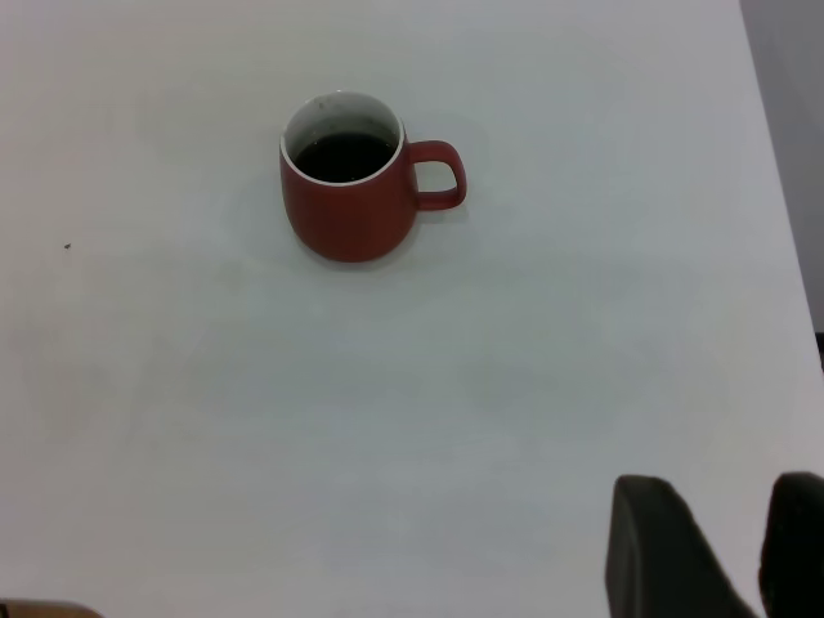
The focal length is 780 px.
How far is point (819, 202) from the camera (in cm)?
99.6
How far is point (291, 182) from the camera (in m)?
0.503
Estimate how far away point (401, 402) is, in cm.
51.2
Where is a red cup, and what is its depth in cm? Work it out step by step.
Pixel: (350, 222)
Opposite edges: (313, 100), (405, 235)
Size in pixels = sqrt((405 - 313)^2 + (235 - 100)^2) = 163 px
Actual size: about 11.1 cm
Depth = focal length * actual size / size in pixels = 780 * 11.1 / 163 = 53.1 cm
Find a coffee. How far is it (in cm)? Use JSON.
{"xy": [344, 157], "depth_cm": 55.9}
